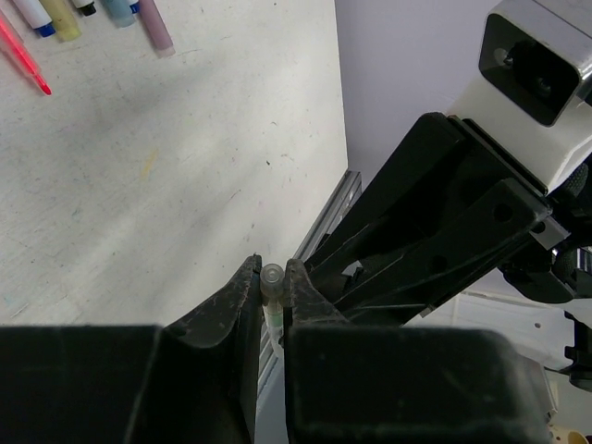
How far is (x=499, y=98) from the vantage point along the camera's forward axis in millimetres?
144

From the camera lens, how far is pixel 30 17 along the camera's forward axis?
0.563 feet

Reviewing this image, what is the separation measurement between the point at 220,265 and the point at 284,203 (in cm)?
14.2

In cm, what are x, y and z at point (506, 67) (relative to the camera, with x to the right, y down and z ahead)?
(8.1, -5.9, 13.3)

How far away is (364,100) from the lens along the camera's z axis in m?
0.640

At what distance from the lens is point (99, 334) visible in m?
0.034

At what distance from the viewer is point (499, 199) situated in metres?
0.139

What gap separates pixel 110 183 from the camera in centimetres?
23.0

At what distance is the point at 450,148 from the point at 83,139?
197 millimetres

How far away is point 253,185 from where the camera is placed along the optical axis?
1.278ft

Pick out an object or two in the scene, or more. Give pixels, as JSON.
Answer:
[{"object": "clear stubby plastic pen cap", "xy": [272, 278]}]

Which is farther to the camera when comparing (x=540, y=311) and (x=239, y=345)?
(x=540, y=311)

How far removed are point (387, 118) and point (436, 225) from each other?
52.3 cm

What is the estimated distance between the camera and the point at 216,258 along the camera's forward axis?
13.65 inches

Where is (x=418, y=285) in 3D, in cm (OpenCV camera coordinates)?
(5.6, 2.6, 15.8)

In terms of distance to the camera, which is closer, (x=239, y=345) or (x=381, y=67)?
(x=239, y=345)

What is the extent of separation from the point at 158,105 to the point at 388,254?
0.189 metres

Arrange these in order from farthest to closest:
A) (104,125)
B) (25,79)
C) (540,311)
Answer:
(540,311)
(104,125)
(25,79)
